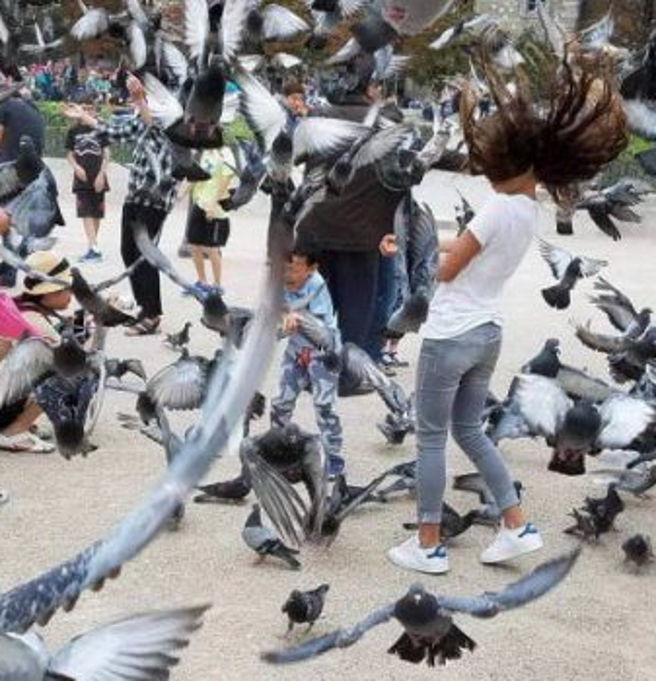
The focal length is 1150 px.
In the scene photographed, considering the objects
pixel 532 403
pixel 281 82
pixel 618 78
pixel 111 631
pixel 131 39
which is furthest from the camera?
pixel 281 82

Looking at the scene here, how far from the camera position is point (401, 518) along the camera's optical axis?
5504 millimetres

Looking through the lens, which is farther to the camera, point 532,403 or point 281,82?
point 281,82

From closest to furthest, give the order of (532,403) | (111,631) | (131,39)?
(111,631) < (532,403) < (131,39)

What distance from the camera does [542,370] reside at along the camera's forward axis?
511 centimetres

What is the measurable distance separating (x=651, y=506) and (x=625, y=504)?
0.42 feet

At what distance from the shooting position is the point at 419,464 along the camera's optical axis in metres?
4.75

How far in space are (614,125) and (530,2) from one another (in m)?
57.0

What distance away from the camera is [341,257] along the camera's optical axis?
6109mm

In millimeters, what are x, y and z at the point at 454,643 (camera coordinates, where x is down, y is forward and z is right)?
(844, 3305, 356)

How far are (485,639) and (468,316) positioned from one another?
120 centimetres

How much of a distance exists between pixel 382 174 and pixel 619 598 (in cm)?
236

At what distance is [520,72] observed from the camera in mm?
4581

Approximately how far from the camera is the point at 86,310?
18.5 ft

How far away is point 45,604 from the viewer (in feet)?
7.06

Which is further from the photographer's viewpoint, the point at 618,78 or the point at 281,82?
the point at 281,82

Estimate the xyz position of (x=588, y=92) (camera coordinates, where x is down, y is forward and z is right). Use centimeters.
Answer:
(-89, 404, 93)

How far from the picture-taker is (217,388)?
2.11 metres

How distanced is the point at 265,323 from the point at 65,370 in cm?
306

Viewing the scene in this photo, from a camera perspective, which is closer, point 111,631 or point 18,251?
point 111,631

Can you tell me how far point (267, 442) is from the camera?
4.40 metres

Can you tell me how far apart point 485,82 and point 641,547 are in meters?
2.05

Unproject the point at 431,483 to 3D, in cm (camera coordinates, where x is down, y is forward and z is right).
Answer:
(58, 477, 42)
